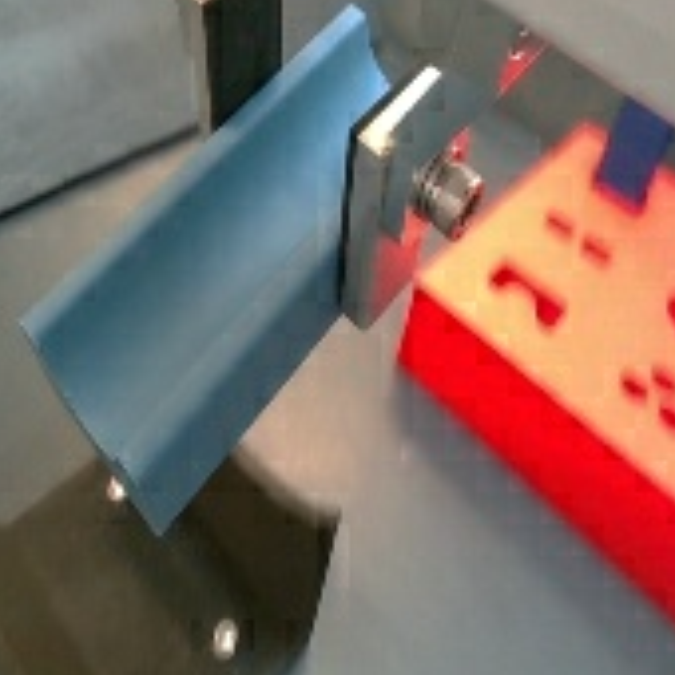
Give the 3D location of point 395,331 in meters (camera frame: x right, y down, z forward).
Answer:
(0.035, -0.003, 0.399)

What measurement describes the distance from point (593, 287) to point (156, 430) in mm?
321

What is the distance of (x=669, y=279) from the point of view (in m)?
0.395

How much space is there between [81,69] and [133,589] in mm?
295

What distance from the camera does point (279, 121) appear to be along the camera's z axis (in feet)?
0.474

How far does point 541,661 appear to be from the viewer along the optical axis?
0.292 metres

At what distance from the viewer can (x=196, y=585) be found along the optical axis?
269 mm

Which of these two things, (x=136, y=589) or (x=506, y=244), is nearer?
(x=136, y=589)

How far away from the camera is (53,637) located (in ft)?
0.775

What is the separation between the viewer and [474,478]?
0.345 metres

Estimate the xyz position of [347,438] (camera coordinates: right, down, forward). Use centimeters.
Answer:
(0.5, 4.2, 34.3)

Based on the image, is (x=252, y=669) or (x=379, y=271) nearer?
(x=379, y=271)

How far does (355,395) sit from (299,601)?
12.6 cm

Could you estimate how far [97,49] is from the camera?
0.435 meters

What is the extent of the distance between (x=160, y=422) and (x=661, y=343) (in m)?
0.320

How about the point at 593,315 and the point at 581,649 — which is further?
the point at 593,315

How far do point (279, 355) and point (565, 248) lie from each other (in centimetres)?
30.3

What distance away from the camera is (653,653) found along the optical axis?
307mm

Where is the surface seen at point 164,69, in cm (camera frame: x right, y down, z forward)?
(-13.5, -15.7, 47.0)

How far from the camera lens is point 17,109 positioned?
0.394m

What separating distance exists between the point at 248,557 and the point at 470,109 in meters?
0.193

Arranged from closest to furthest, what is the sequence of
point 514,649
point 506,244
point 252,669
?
point 252,669 < point 514,649 < point 506,244

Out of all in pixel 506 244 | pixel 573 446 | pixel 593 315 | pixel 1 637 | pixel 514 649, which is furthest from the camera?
pixel 506 244
